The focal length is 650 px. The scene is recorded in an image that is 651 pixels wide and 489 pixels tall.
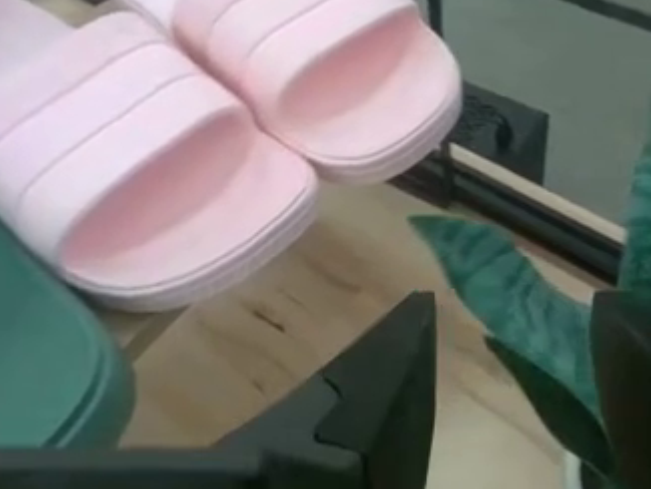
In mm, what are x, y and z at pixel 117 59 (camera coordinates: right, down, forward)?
(-81, -74, 274)

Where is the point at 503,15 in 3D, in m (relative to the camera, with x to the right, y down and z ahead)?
(0.534, -0.694, 1.869)

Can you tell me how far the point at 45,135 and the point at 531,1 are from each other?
1.917 m

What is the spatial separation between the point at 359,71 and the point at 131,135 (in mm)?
99

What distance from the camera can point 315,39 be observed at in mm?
276

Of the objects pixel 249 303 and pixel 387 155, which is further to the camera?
pixel 249 303

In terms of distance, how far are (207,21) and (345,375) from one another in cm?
24.3

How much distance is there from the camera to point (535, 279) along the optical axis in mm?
190

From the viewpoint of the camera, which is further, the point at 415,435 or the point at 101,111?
the point at 101,111

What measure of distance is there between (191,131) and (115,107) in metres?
0.030

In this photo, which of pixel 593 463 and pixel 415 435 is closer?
pixel 415 435

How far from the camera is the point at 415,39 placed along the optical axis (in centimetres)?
30.0

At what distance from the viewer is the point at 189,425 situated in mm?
405

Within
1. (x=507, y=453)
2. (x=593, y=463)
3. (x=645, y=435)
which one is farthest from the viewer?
(x=507, y=453)

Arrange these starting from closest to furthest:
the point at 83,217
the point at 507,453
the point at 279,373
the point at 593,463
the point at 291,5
the point at 593,463
the point at 83,217
the point at 291,5
the point at 507,453
the point at 279,373

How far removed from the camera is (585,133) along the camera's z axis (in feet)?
5.027

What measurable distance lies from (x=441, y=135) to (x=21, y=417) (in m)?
0.179

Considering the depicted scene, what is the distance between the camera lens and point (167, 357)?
1.433 feet

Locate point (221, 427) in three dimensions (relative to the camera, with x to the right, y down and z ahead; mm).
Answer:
(-57, 105, 401)

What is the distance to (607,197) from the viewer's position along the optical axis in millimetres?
1408

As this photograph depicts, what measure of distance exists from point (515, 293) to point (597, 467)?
0.218 feet

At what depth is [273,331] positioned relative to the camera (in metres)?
0.434

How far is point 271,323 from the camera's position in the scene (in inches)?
17.22
